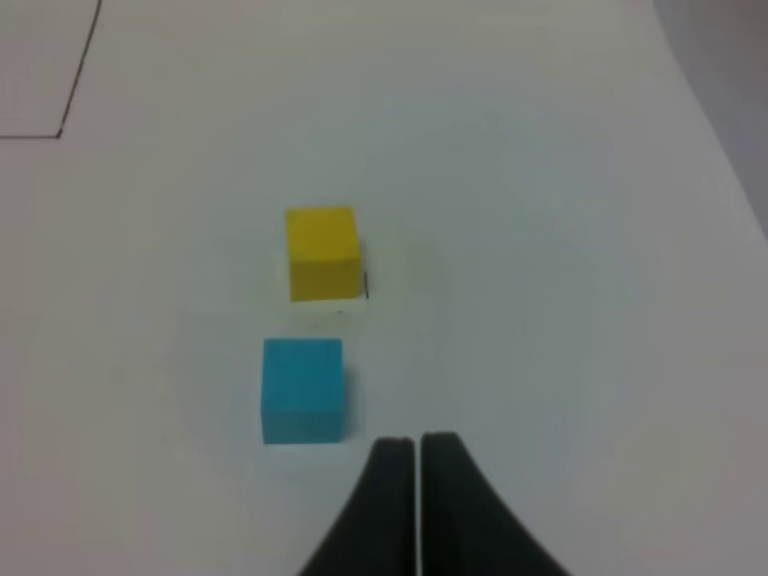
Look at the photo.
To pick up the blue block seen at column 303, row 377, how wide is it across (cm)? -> 4.0
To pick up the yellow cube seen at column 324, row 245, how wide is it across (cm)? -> 4.0
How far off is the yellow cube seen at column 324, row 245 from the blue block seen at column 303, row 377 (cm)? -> 8.4
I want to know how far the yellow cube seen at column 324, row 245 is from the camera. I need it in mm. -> 404
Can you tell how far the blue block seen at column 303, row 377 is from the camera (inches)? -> 14.0
